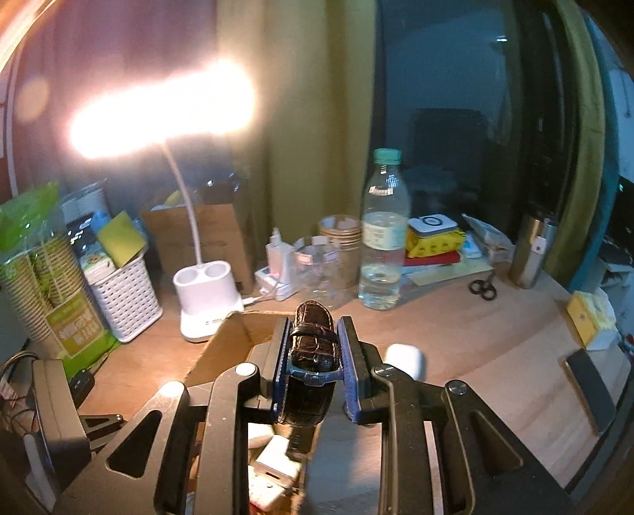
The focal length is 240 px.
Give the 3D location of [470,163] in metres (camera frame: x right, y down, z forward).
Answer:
(0.480, -0.291, 0.591)

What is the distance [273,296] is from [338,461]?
27.6 centimetres

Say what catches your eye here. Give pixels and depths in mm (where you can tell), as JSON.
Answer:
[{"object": "scissors", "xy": [484, 287], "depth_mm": 384}, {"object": "white basket", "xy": [127, 301], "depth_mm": 281}, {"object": "water bottle", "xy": [382, 238]}]

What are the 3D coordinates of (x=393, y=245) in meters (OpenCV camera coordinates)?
(0.105, -0.018, 0.309)

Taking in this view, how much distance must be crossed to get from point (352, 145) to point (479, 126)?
50.9 centimetres

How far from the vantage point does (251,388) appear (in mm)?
73

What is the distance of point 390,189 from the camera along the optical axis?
0.286m

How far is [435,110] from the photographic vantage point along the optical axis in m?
0.491

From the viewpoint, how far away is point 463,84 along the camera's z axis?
0.469 m

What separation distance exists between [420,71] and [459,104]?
15.9 centimetres

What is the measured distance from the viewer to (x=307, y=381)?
9.3cm

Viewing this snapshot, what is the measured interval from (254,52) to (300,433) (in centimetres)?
50.9

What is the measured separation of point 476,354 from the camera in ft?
0.875

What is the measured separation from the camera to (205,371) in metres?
0.217

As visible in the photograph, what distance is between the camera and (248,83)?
0.321 metres

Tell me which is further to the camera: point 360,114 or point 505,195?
point 505,195

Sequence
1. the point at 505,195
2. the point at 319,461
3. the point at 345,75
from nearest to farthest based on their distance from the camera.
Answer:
the point at 319,461 < the point at 345,75 < the point at 505,195

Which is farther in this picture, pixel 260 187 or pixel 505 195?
pixel 505 195
